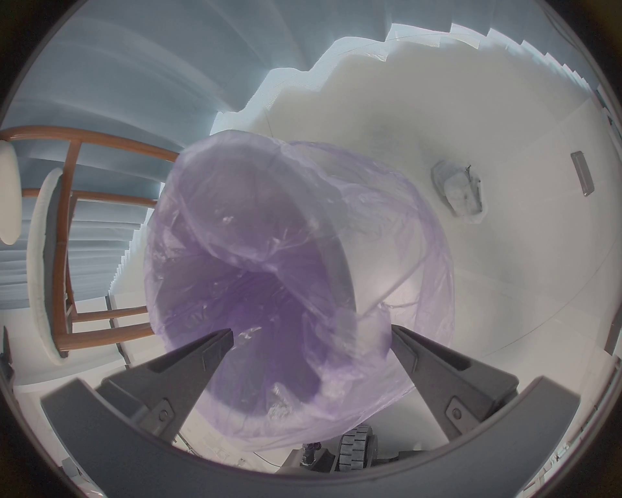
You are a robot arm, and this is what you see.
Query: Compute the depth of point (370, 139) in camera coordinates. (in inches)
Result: 10.2 inches.
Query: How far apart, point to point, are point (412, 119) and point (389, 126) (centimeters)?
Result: 4.4 centimeters.
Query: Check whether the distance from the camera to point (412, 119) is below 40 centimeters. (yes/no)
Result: Yes.
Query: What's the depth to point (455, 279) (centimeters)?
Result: 21.9 centimeters.
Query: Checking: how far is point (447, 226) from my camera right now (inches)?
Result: 8.8 inches.
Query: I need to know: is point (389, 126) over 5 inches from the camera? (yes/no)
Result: Yes.
